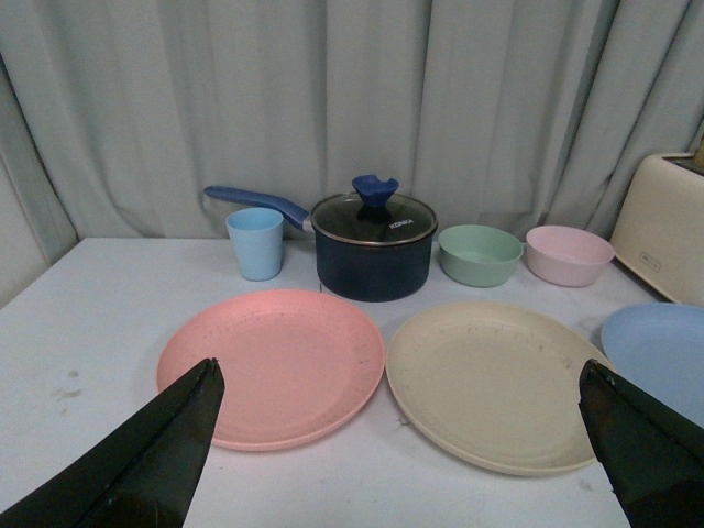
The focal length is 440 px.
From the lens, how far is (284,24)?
0.526 m

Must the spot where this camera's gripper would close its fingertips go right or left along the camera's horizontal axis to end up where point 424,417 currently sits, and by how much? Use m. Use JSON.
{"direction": "right", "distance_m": 0.056}

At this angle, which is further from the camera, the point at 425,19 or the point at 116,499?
the point at 425,19

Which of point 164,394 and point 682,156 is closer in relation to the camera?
point 164,394

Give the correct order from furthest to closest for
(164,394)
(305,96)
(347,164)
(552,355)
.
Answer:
(347,164), (305,96), (552,355), (164,394)

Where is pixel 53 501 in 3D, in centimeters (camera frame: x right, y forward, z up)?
(-4.2, 6.1, -3.2)

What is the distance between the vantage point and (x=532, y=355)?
18.65 inches

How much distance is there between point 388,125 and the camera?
597 mm

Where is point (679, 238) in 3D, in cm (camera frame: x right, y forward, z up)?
(42.1, 55.9, 4.2)

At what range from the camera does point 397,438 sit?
388mm

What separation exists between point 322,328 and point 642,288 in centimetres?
45.5

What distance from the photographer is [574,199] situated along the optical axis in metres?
0.672

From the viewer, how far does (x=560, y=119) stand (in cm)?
59.3

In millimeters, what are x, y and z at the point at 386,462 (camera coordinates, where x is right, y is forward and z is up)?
(29, 367, -161)

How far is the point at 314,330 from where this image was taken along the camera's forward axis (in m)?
0.514

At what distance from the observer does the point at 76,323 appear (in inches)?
20.85

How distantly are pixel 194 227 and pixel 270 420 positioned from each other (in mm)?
402

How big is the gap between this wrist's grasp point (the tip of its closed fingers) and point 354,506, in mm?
282

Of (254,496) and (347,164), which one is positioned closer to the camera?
(254,496)

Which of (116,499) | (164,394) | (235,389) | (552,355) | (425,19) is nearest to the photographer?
(116,499)

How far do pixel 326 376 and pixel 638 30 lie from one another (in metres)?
0.556

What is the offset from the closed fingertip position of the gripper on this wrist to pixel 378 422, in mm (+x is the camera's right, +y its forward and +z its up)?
(16, 300, -118)

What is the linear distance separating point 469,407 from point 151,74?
1.773 ft

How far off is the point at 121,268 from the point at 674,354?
28.45 inches

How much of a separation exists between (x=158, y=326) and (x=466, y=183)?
1.528 ft

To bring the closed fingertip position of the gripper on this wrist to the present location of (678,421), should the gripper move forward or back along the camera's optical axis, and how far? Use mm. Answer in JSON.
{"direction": "back", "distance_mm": 24}

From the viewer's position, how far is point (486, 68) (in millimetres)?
551
